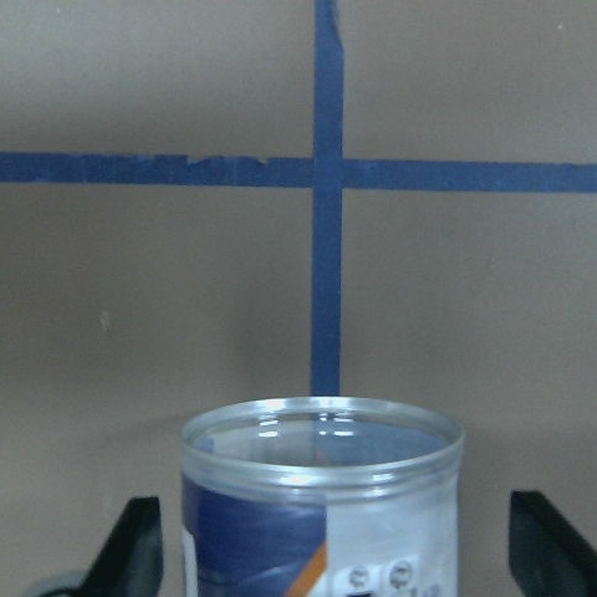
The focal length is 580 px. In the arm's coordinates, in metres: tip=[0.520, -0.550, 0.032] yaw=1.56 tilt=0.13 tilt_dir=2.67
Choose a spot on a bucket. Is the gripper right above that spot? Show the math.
Bucket: pixel (323, 499)
Spot straight below the gripper: (331, 508)
Offset right in the image ~ -0.006 m
Offset up in the image ~ 0.015 m
Image right, in the arm's axes = (cos(yaw), sin(yaw)) = (cos(1.56), sin(1.56)) = (0.011, 1.000)
Image up, in the arm's axes = (-sin(yaw), cos(yaw)) = (-1.000, 0.011)
Move = offset right * image right + offset up * image up = -0.006 * (0.011, 1.000) + 0.015 * (-1.000, 0.011) = (-0.015, -0.006) m
New position = tip + move = (0.520, -0.550) + (-0.015, -0.006) = (0.505, -0.556) m
Distance to move = sqrt((-0.015)**2 + (-0.006)**2) = 0.016 m
Lined up (within 0.02 m)? 0.016 < 0.02, so yes
